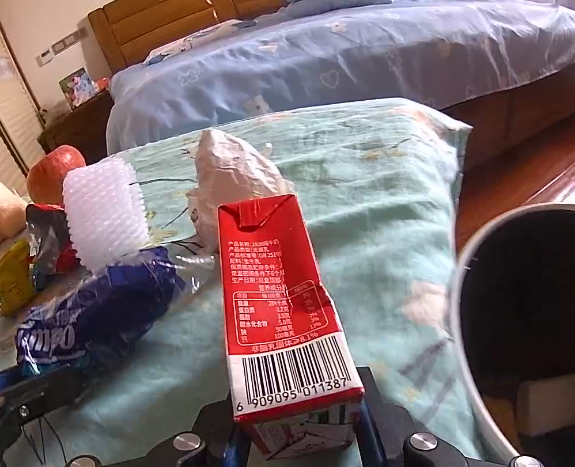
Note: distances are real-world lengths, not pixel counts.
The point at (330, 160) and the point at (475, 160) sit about 83.7 cm from each other.
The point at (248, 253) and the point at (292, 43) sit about 60.4 cm from each other.
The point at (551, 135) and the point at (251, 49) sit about 119.9 cm from each other.
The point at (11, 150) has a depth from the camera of 138.2 cm.
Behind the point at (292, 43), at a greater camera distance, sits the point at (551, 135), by 48.4 cm.
